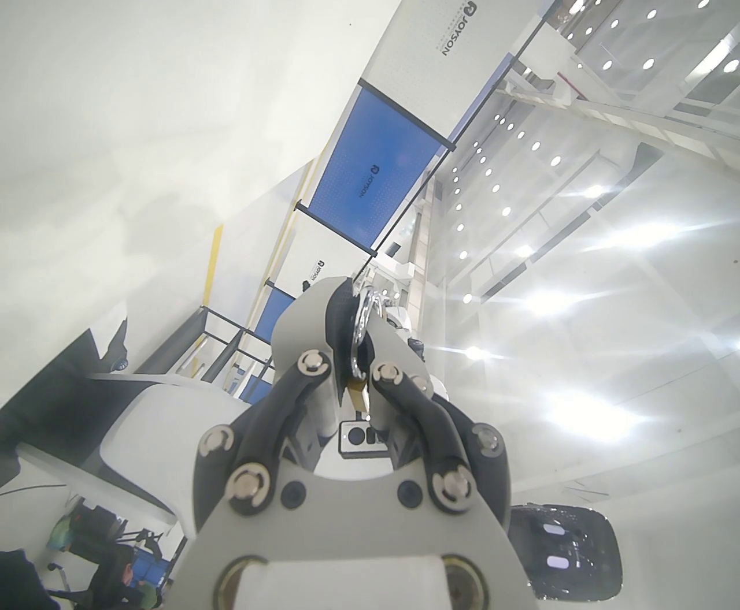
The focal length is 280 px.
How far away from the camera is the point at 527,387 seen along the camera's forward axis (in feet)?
16.57

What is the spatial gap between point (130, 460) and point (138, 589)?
4.95 metres

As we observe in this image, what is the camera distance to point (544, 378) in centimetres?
487.5

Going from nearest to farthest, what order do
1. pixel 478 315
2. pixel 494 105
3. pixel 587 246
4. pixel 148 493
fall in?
pixel 148 493
pixel 587 246
pixel 478 315
pixel 494 105

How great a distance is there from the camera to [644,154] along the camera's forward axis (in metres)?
4.84

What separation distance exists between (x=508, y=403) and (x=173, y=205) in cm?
613.6

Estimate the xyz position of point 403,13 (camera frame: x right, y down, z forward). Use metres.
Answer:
(0.353, -2.335, 2.057)

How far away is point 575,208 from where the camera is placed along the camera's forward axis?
5.70 m

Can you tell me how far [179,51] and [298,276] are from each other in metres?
4.21

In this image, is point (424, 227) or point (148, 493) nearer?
point (148, 493)

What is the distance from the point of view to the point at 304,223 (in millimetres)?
3623

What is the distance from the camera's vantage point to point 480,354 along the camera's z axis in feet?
20.04

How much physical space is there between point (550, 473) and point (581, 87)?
26.829ft

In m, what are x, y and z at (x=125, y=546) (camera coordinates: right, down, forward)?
(-2.221, 2.294, 2.359)

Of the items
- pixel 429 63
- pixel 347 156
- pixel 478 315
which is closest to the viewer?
pixel 429 63

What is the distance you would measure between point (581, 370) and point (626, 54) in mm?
6972

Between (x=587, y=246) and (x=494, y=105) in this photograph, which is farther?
(x=494, y=105)

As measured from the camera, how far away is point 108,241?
167 millimetres

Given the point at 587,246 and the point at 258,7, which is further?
the point at 587,246

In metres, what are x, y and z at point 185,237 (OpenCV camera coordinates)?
(-0.167, -0.065, 0.262)

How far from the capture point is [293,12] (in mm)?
194

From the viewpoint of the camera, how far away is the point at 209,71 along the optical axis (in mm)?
157

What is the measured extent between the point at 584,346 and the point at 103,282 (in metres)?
5.99
